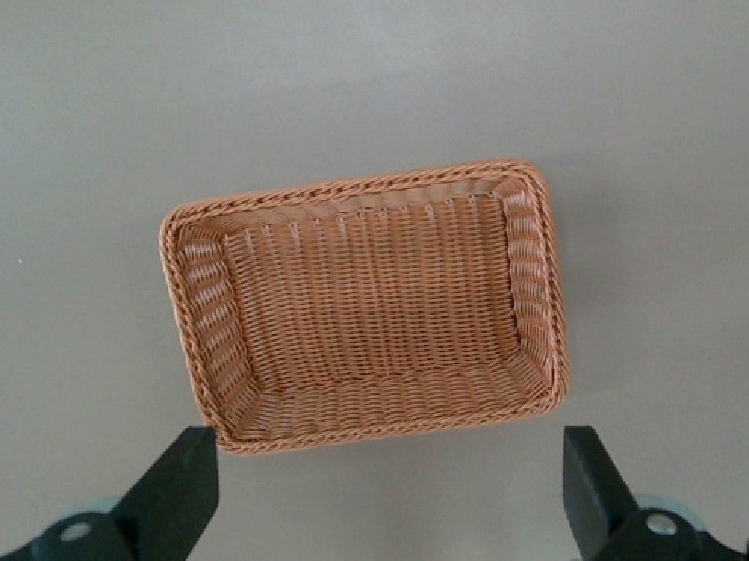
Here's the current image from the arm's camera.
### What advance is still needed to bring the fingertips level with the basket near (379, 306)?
16.2 inches.

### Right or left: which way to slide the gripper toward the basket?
Left.

